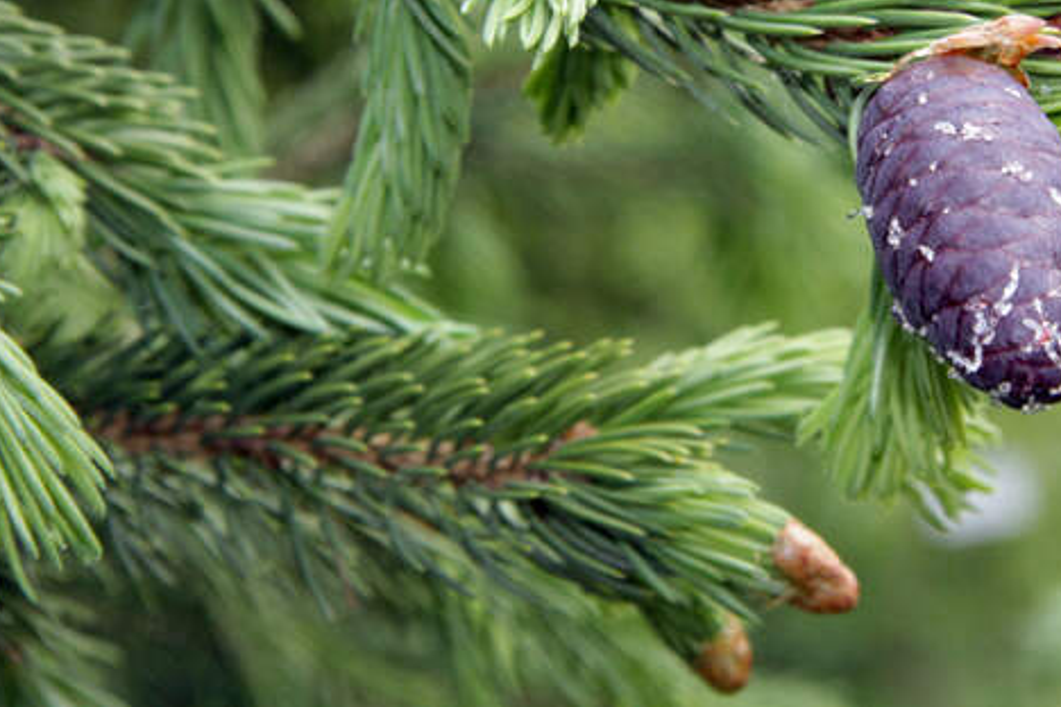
Prompt: Judging from the image, how far is pixel (511, 16) from the purple pine cone located at (980, 227)?
Response: 61 mm

Prompt: Camera-to-purple pine cone located at (980, 227) range?
Response: 214 mm

Prompt: How much distance separates the camera from pixel (511, 16)?
Response: 230 mm

Prompt: Distance, pixel (447, 415) to pixel (275, 325)?
Response: 34 mm

Prompt: Which has the lower depth value, pixel (935, 152) or pixel (447, 415)?
Response: pixel (935, 152)

Prompt: Can you tell how far pixel (275, 325) is from the camera?
Response: 289 mm

